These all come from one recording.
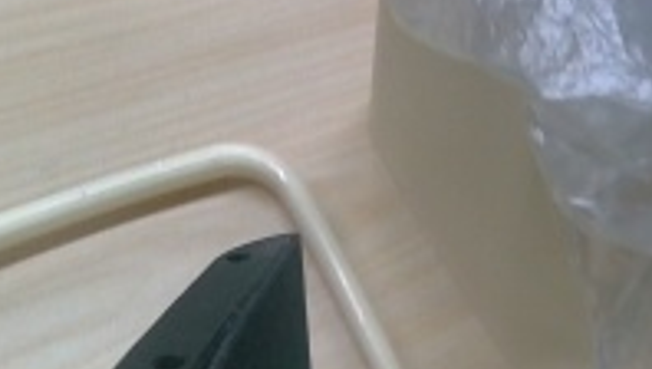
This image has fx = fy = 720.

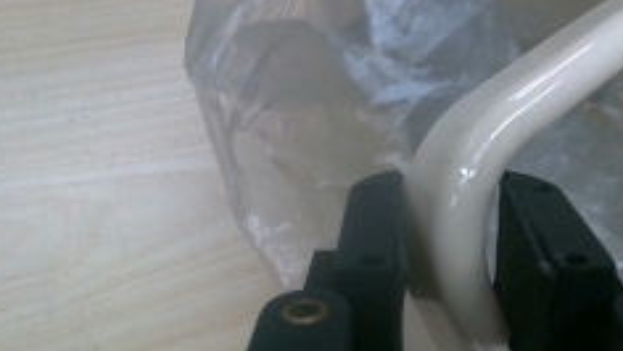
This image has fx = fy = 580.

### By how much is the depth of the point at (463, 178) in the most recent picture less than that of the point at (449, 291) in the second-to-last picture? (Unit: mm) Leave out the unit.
167

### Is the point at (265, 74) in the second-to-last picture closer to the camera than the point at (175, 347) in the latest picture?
No.

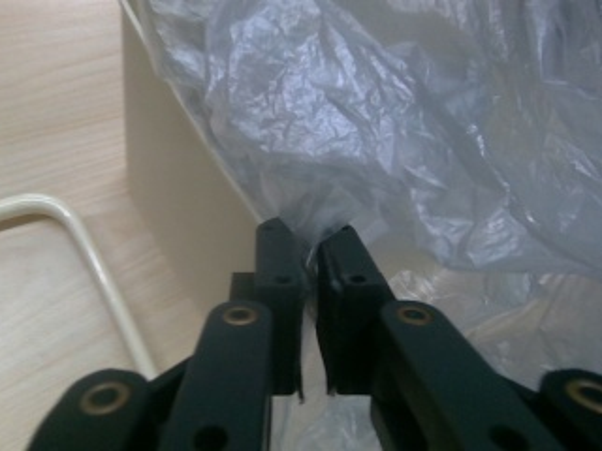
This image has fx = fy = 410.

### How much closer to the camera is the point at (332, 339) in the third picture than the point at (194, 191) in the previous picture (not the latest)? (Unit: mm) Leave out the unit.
175

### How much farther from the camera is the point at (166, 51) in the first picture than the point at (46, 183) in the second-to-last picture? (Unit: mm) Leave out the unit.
39

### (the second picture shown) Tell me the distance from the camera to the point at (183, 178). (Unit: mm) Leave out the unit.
259

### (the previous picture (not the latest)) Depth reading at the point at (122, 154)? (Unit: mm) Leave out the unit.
258

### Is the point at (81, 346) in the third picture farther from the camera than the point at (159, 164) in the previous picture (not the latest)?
No.

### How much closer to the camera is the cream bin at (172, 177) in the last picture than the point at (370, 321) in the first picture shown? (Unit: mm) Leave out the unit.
55

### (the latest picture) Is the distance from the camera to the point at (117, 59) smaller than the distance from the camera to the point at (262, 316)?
No.

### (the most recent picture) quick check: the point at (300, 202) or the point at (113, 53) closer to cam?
point at (300, 202)

